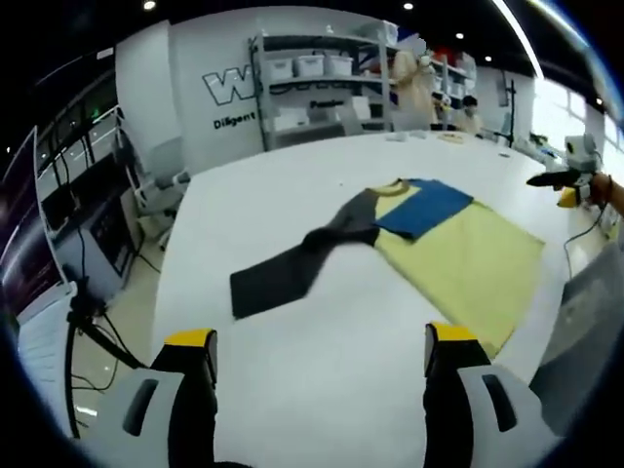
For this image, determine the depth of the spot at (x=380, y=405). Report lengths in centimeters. ~15 cm
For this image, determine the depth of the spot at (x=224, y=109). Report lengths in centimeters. ~198 cm
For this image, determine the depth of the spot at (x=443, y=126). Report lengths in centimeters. ~280 cm
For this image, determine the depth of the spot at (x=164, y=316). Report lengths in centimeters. ~24 cm
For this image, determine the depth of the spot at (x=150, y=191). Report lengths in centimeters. ~165 cm
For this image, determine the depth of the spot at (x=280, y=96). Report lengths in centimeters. ~218 cm
